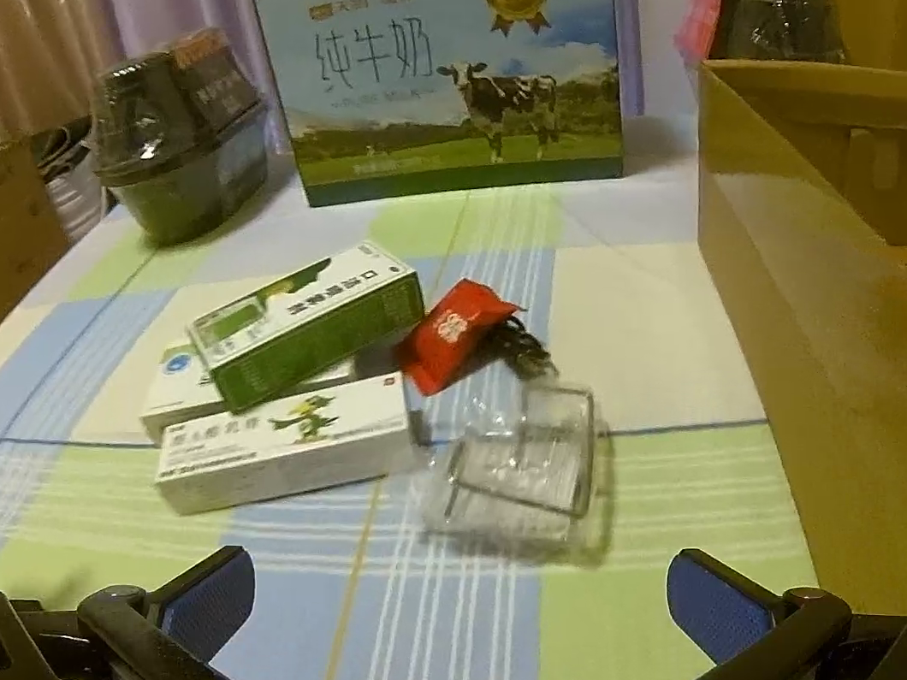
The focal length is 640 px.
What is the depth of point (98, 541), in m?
0.28
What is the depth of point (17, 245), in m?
1.06
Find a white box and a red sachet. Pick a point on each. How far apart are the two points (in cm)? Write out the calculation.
White box: pixel (350, 431), depth ≈ 28.3 cm
Red sachet: pixel (435, 351), depth ≈ 33.3 cm
Offset in the image plane ≈ 5.4 cm
Depth offset = 33.3 − 28.3 = 5.0 cm
Total distance = √(offset in the image plane² + depth offset²) = √(5.4² + 5.0²) = 7.4 cm
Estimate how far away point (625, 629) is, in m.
0.22
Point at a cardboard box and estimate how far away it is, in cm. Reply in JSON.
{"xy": [445, 68], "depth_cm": 44.9}
